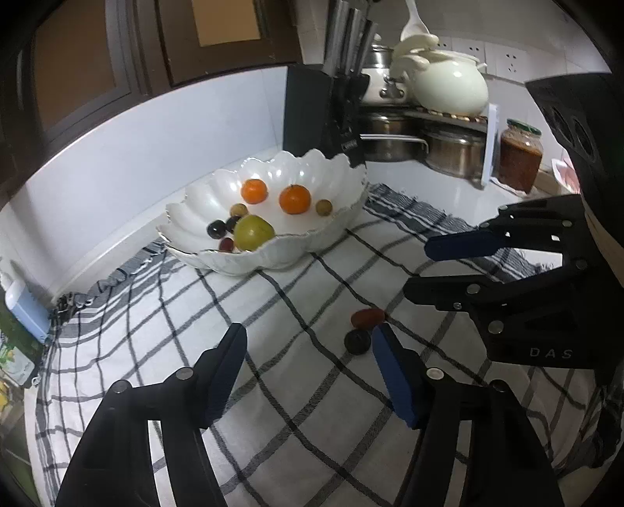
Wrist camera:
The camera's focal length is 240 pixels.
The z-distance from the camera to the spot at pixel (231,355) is 9.3 centimetres.
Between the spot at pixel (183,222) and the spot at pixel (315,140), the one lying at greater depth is the spot at pixel (315,140).
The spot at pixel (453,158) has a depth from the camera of 38.2 centimetres.
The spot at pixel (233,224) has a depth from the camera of 31.8 centimetres.
